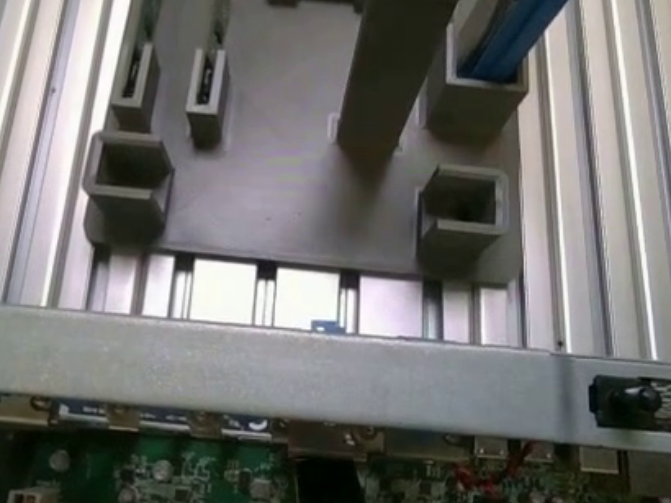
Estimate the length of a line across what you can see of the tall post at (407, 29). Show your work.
Actual size ≈ 2.9 cm
Edges: (360, 20), (442, 37)
Apparent size = √((442 − 360)² + (37 − 20)²) = 84 px
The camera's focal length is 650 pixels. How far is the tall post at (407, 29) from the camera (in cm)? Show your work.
Depth = focal length × actual size / apparent size = 650 × 2.9 / 84 = 22.4 cm
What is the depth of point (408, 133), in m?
0.33
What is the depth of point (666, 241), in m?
0.32
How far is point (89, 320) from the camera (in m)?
0.12
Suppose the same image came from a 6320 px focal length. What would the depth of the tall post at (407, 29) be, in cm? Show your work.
Depth = focal length × actual size / apparent size = 6320 × 2.9 / 84 = 218.2 cm
